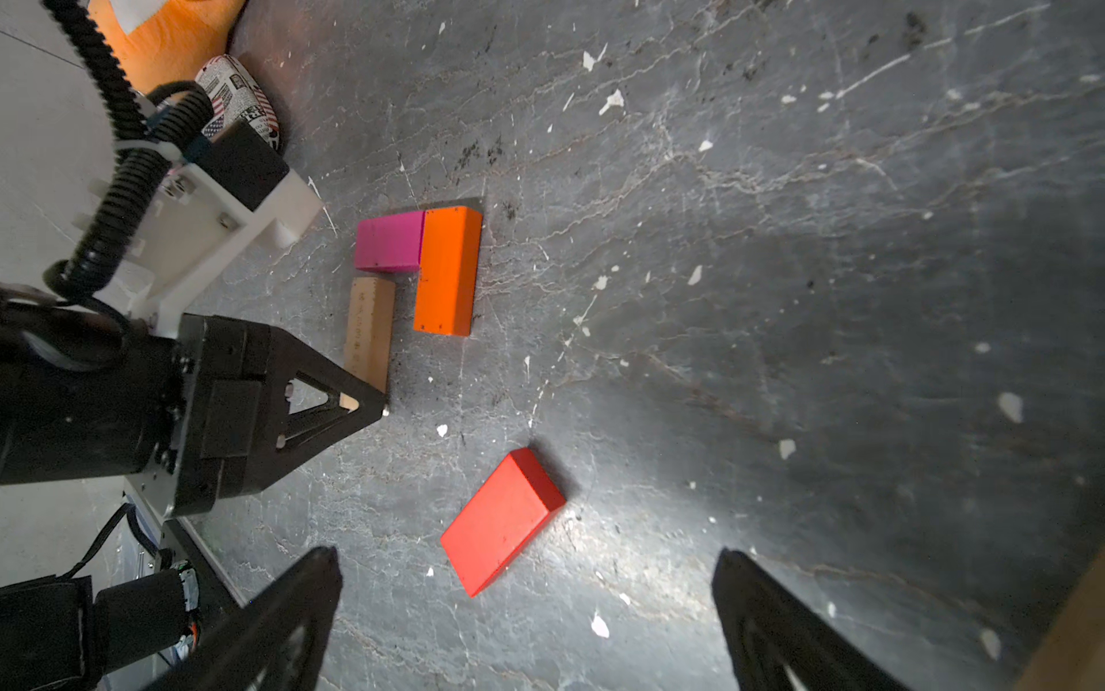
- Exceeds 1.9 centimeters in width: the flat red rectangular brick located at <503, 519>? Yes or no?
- yes
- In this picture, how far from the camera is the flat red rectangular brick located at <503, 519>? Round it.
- I'd estimate 17 centimeters.
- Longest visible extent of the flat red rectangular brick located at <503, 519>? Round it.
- 6 centimeters end to end.
